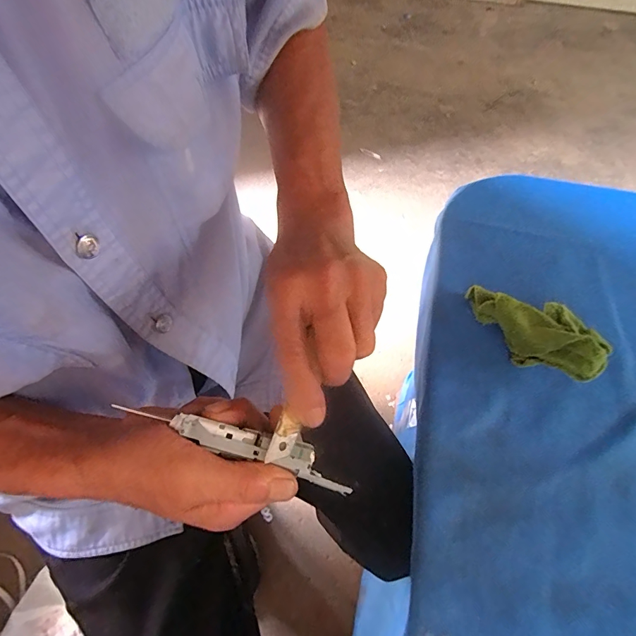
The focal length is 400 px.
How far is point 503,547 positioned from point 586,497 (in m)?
0.079

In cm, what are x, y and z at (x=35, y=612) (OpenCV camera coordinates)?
(-52.1, 54.3, 73.0)

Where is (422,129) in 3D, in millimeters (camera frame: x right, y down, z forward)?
(388, -699, 1467)

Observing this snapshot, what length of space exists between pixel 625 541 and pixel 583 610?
0.061 m

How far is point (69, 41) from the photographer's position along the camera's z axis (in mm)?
180

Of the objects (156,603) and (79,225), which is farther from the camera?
(156,603)

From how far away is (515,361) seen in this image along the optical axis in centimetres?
35.1

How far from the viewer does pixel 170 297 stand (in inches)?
12.41

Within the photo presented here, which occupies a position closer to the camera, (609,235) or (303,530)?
(609,235)

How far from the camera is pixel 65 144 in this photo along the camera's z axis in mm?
199

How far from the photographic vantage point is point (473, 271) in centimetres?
40.2

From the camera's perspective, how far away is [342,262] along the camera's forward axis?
0.248 metres

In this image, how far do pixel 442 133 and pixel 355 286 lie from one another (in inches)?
56.64

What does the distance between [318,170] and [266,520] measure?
790 mm

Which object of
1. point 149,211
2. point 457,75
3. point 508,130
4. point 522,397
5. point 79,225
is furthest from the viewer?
point 457,75

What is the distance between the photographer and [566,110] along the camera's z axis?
1.501 metres

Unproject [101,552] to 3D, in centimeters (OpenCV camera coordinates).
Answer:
(-20.8, 22.5, 38.1)

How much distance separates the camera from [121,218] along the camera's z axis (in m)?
0.249

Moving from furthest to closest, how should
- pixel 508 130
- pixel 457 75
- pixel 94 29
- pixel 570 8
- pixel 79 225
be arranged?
1. pixel 570 8
2. pixel 457 75
3. pixel 508 130
4. pixel 79 225
5. pixel 94 29

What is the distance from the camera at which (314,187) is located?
308 mm

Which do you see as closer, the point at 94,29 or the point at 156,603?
the point at 94,29

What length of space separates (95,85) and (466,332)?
1.071 feet

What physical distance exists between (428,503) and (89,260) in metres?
0.294
